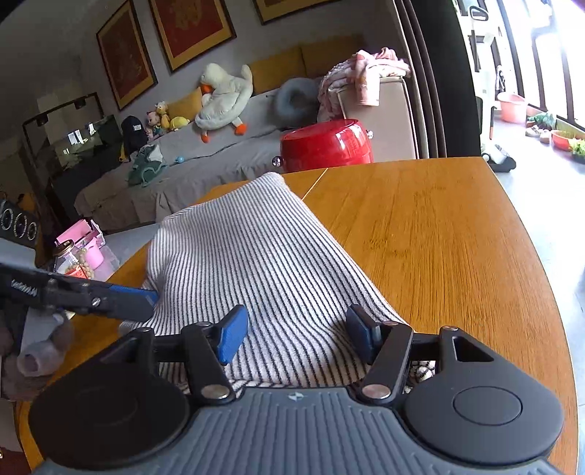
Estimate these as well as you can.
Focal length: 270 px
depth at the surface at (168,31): 1.57 m
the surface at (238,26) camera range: 1.45 m
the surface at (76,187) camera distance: 1.93 m
